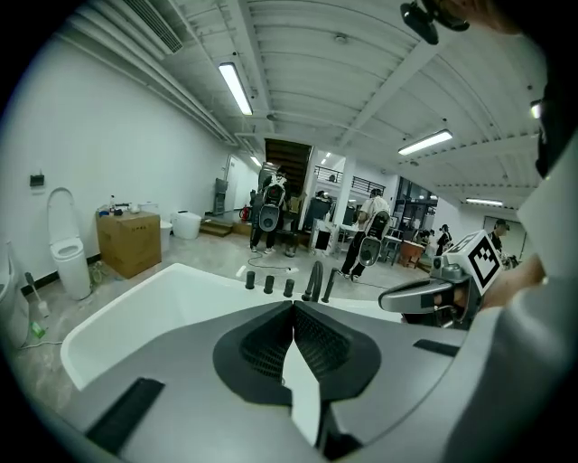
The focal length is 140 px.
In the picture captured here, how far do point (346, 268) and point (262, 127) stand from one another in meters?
3.751

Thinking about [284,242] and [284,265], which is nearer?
[284,265]

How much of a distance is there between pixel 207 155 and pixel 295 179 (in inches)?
104.23

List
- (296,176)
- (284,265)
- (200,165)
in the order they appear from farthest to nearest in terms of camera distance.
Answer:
1. (296,176)
2. (200,165)
3. (284,265)

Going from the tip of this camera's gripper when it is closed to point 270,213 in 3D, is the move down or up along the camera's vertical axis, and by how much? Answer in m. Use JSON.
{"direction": "up", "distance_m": 0.385}

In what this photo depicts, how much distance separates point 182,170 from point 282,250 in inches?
108.51

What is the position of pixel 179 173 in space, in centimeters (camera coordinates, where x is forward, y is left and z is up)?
(219.3, 226.2, 123.1)

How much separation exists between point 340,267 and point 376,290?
33.25 inches

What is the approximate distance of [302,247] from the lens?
11.126 ft

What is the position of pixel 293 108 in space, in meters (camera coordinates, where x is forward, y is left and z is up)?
(2.071, -0.071, 2.384)

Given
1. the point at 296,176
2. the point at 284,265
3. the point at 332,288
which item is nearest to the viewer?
the point at 332,288

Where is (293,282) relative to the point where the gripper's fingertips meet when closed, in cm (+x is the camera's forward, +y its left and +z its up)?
(55.3, -1.1, -19.5)

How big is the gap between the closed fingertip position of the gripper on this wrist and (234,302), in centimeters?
67.2

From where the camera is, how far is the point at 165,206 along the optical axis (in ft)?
6.720

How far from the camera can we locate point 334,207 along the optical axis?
356.3 centimetres

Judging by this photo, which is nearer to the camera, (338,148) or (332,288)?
(332,288)

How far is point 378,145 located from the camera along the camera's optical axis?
2520mm

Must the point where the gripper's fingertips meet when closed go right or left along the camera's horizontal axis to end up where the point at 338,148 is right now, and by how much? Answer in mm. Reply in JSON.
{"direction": "right", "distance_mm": 1196}

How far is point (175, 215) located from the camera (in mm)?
2220

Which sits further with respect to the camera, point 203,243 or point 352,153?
point 352,153

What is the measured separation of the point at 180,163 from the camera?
2133 millimetres

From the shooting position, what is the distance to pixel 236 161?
463.2 centimetres

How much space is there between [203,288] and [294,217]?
2665 millimetres

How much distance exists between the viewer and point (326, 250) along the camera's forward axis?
9.962ft

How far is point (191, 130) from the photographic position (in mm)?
2119

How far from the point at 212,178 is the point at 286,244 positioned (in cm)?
282.7

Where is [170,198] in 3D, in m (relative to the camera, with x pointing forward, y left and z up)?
(2.123, 2.355, 0.687)
